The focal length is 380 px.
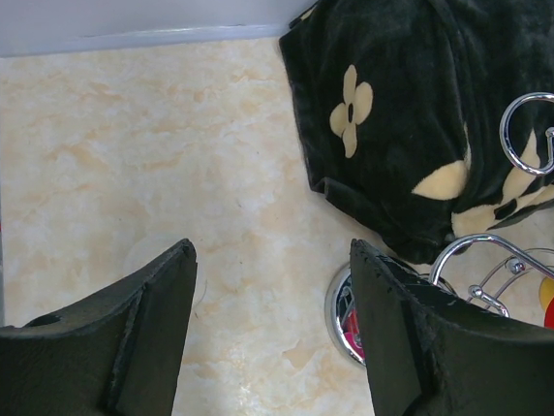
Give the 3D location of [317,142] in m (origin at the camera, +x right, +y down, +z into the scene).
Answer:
(0.057, -0.093, 0.536)

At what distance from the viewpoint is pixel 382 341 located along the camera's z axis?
0.350 ft

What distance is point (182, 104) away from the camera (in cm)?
52.7

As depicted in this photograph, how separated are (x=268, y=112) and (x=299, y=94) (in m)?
0.055

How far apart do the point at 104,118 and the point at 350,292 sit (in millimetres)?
398

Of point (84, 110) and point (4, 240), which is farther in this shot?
point (84, 110)

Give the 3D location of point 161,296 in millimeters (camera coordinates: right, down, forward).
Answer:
(-32, 24, 103)

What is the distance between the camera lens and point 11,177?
18.26 inches

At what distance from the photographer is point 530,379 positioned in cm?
5.0

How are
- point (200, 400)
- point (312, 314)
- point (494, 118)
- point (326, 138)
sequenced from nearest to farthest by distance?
point (494, 118)
point (200, 400)
point (312, 314)
point (326, 138)

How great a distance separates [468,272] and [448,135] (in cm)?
23.3

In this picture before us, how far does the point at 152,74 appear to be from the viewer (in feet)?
1.745

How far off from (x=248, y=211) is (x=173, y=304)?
387 mm

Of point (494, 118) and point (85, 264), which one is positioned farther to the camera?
point (85, 264)

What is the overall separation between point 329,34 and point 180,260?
465 mm

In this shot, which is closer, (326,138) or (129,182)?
(129,182)

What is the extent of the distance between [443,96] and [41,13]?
1.631 feet

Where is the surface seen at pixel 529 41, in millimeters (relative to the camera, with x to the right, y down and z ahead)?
(266, -176, 395)

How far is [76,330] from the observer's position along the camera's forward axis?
0.065 meters

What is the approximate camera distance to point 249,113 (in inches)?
21.28

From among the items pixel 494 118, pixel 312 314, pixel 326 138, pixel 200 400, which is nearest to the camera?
pixel 494 118

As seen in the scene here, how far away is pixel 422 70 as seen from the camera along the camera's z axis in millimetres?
408

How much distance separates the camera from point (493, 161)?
0.399 metres
